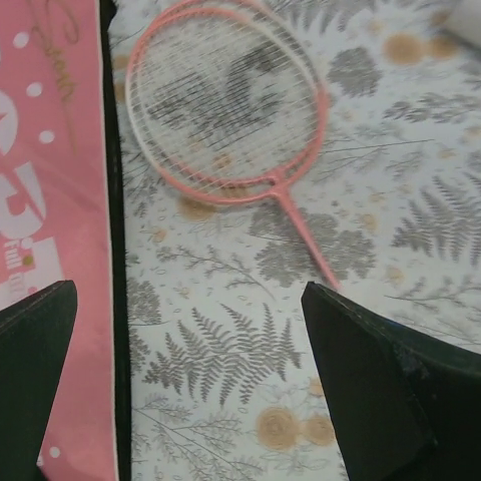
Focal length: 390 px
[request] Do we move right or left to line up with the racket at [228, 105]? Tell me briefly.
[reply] Right.
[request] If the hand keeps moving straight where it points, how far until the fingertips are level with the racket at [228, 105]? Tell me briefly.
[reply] 0.313 meters in the pointing direction.
